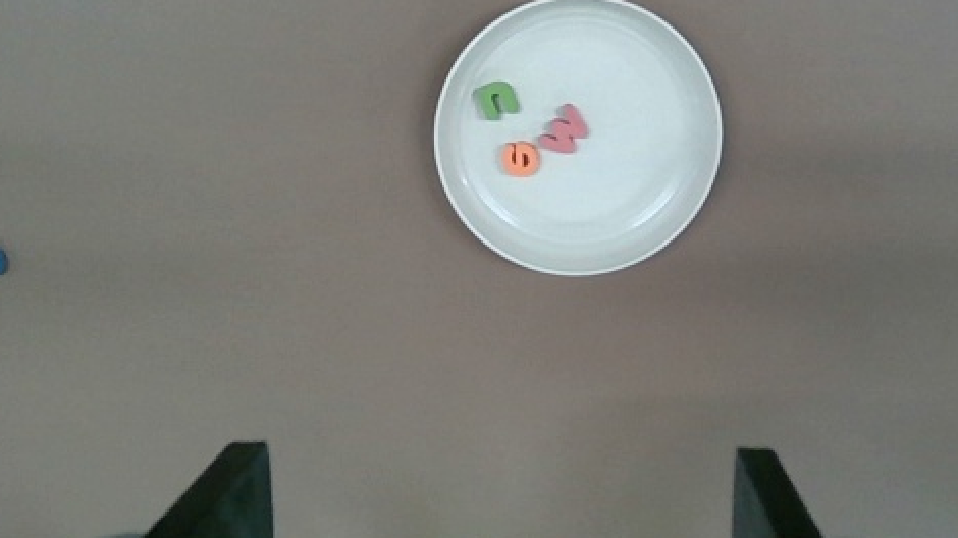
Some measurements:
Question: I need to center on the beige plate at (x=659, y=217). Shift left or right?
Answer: Right

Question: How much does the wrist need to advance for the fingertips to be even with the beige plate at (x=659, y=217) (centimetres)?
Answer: 40.7 centimetres

